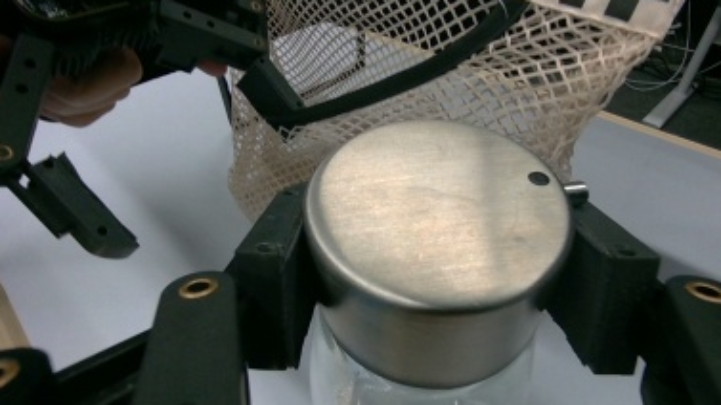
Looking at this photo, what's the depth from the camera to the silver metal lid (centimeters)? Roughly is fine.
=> About 7 cm
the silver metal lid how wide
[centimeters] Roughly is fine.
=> About 4 cm
